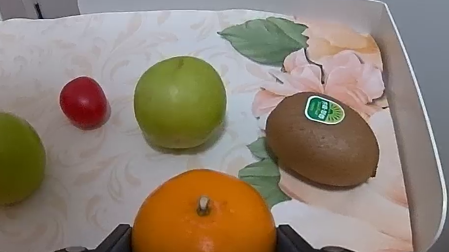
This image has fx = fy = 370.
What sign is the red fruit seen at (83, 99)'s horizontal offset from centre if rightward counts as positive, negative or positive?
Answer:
negative
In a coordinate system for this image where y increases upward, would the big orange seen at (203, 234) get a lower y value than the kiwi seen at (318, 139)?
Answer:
yes
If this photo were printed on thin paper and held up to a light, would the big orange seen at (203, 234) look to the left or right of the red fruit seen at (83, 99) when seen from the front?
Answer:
right
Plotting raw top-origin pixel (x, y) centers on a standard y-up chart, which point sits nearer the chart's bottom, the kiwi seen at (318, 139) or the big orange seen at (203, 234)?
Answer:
the kiwi
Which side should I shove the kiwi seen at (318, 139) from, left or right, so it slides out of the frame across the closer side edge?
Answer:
left
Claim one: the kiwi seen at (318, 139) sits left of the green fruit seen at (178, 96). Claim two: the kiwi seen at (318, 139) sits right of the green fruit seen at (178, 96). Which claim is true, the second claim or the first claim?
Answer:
the second claim
